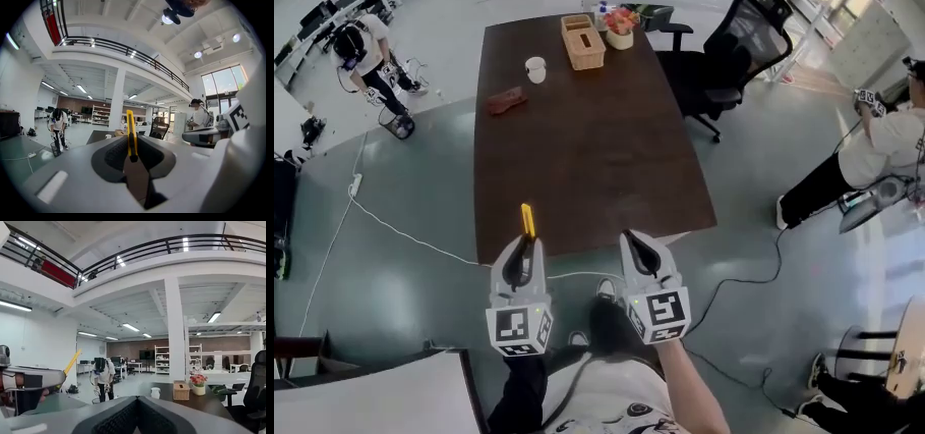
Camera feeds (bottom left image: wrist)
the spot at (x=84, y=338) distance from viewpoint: 5.29 m.
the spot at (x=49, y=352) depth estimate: 2.85 m.
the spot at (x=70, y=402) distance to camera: 1.78 m.
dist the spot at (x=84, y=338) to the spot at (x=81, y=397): 3.26 m.
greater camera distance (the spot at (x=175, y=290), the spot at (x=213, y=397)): The spot at (x=175, y=290).
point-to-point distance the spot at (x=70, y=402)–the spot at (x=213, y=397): 2.68 m.
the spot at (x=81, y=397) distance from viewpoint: 2.60 m.
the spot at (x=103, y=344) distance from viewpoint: 5.75 m.
